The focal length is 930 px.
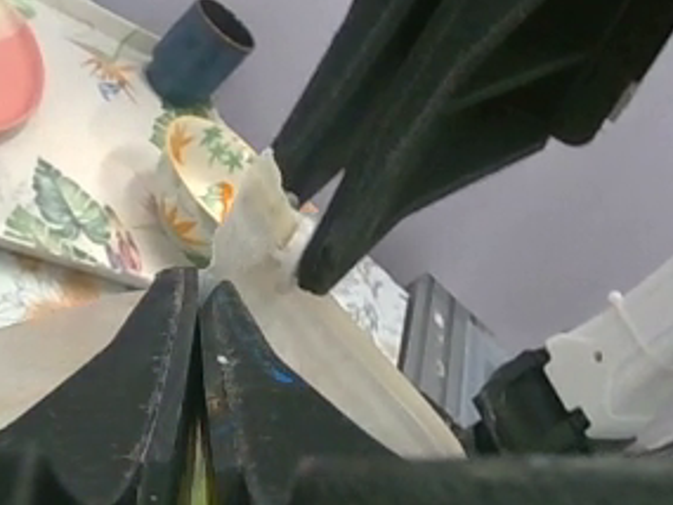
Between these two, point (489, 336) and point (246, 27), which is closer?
point (246, 27)

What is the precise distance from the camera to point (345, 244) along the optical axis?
0.16m

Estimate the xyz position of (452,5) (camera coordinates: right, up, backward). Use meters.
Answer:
(0.019, 0.042, -0.157)

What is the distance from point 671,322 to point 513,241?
0.36 m

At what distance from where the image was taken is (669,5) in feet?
0.62

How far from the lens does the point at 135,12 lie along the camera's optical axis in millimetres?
850

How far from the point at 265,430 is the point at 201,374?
0.077 feet

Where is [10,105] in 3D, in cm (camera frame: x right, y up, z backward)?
(-21.3, 9.6, -58.0)

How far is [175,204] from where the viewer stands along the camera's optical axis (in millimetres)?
614

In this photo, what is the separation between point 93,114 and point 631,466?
0.67 meters

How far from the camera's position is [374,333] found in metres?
0.79

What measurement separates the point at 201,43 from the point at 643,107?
1.265ft

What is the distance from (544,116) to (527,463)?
0.575ft

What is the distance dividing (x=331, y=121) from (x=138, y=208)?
0.50 metres

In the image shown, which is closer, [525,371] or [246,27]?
[525,371]

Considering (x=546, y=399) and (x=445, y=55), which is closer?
(x=445, y=55)

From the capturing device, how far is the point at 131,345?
0.11m

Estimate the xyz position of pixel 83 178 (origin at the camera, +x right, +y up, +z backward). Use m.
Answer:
(-0.171, 0.050, -0.610)

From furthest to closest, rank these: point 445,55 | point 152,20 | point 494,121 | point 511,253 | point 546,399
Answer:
point 511,253 → point 152,20 → point 546,399 → point 494,121 → point 445,55

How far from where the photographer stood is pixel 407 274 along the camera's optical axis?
3.101 feet

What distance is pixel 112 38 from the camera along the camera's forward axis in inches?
30.37

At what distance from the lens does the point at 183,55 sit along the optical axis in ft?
2.48

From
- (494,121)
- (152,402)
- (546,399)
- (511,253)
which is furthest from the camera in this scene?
(511,253)
